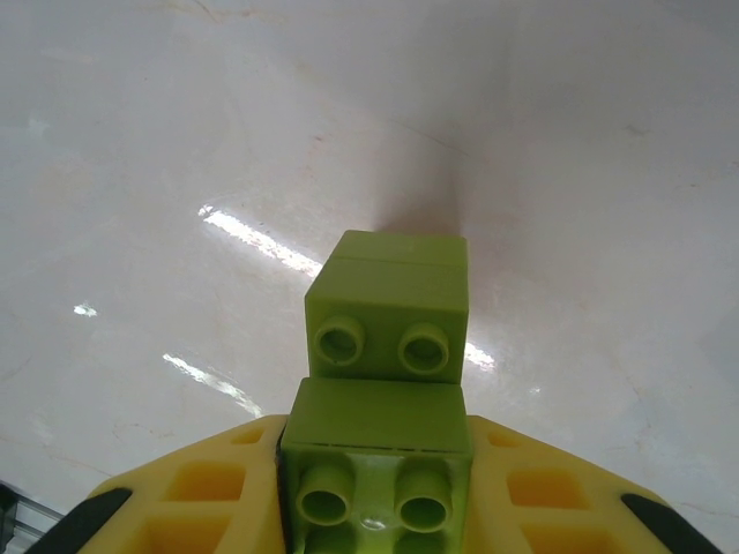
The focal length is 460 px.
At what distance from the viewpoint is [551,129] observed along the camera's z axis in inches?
5.33

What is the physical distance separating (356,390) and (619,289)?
0.113m

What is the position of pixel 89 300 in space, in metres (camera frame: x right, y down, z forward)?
(-0.122, 0.010, 0.198)

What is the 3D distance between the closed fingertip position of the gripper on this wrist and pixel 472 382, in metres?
0.096

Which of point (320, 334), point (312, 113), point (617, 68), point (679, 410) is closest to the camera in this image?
point (320, 334)

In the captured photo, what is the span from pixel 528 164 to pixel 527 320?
2.23 inches

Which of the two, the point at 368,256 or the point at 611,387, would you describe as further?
the point at 611,387

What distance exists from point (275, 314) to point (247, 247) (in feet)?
0.098

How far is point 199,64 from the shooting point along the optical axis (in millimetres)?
145

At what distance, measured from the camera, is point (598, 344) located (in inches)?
6.44

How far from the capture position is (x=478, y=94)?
0.135m

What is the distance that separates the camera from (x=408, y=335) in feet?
0.274

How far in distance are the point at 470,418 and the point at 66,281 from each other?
0.611 ft

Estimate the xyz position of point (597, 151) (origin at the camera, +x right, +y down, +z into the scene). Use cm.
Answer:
(6.9, -3.8, 13.6)

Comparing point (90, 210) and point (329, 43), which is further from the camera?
point (90, 210)

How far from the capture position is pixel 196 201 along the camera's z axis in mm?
167

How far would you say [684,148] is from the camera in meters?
0.131

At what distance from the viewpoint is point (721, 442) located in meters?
0.172

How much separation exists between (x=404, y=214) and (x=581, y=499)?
0.108 m

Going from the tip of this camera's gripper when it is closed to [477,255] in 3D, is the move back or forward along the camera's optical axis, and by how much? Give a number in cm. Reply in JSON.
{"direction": "forward", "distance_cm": 6.3}

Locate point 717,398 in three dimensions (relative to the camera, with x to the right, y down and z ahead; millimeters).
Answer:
(128, 45, 165)

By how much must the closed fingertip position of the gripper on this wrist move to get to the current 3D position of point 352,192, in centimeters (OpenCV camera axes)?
(-0.6, -6.3, 6.1)

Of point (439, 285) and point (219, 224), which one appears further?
point (219, 224)

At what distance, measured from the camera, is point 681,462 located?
7.07 inches

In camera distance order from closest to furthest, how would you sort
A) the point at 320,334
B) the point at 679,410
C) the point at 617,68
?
the point at 320,334
the point at 617,68
the point at 679,410

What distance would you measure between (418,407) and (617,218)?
0.103 m

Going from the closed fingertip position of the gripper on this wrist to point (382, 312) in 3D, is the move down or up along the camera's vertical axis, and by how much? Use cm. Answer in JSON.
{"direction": "up", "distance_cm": 2.7}
